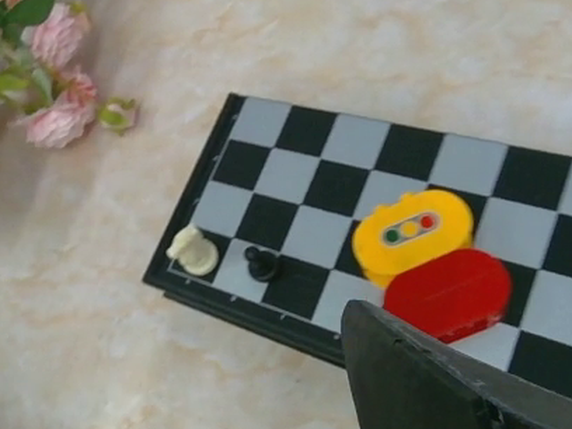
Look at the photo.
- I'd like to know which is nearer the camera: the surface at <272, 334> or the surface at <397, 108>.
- the surface at <272, 334>
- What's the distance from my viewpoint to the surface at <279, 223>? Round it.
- about 41 cm
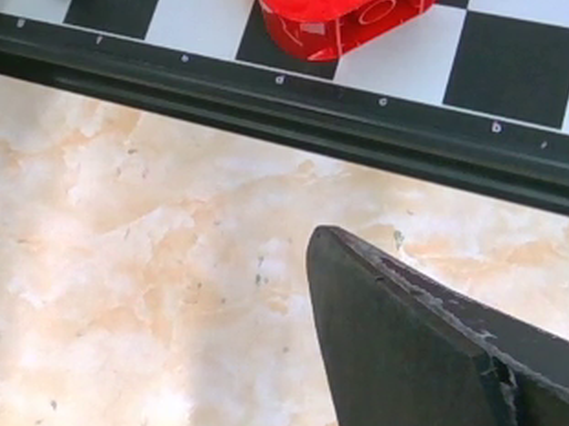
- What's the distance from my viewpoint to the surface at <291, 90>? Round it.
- about 28 cm
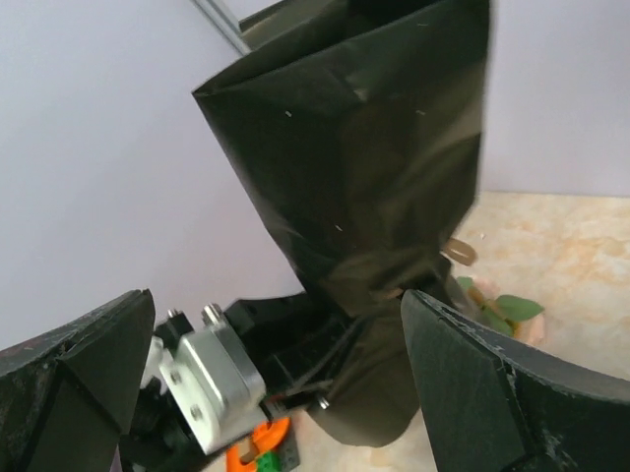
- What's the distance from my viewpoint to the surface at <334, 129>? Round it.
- about 16 cm
